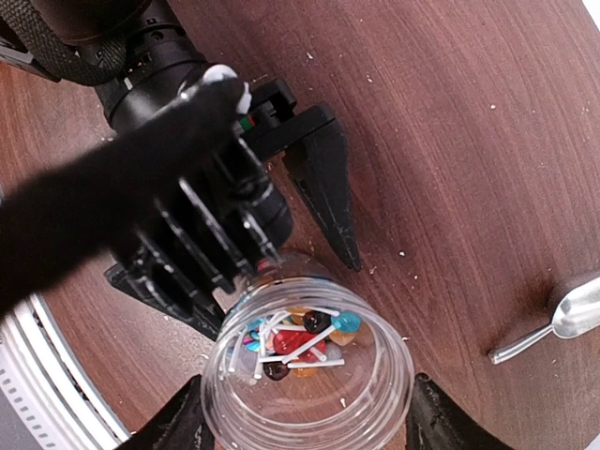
Toward the jar at (336, 394): must the metal scoop at (574, 302) shift left or right in the frame?
left
To land on the metal scoop at (574, 302), should the jar at (336, 394) move up or down on screen?
up
